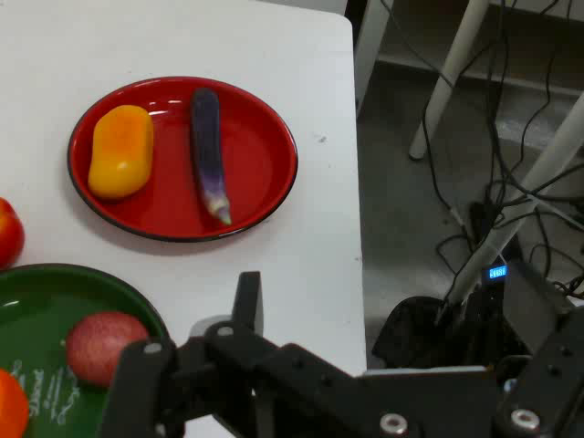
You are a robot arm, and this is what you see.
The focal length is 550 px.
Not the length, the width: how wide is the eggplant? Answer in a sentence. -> The eggplant has a width of 3.3 cm.
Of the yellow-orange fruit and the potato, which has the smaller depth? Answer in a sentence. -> Of the yellow-orange fruit and the potato, the shallower in depth is the potato.
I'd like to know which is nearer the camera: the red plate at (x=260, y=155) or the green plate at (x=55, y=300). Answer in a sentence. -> Of the red plate at (x=260, y=155) and the green plate at (x=55, y=300), the camera is closer to the green plate.
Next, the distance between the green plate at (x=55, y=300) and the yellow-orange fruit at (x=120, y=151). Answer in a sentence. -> The green plate at (x=55, y=300) and the yellow-orange fruit are 16.2 cm apart.
